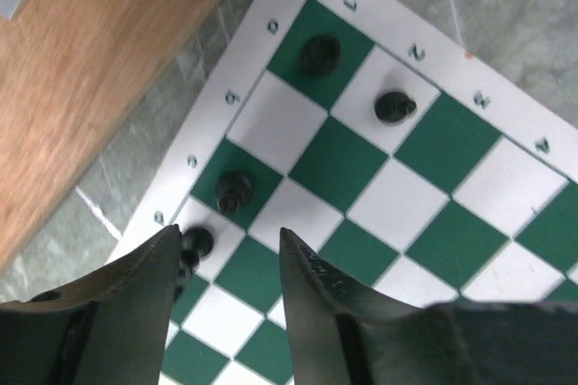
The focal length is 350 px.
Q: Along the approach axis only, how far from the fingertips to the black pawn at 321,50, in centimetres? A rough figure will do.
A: 6 centimetres
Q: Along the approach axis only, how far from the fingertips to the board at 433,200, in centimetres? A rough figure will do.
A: 3 centimetres
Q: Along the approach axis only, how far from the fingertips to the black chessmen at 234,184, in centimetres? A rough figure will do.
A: 3 centimetres
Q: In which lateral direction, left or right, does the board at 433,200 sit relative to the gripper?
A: right
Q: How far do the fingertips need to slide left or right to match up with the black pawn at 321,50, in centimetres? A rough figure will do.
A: 4 centimetres to the right
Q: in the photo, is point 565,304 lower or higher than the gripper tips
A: lower
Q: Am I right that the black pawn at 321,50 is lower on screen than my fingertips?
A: no
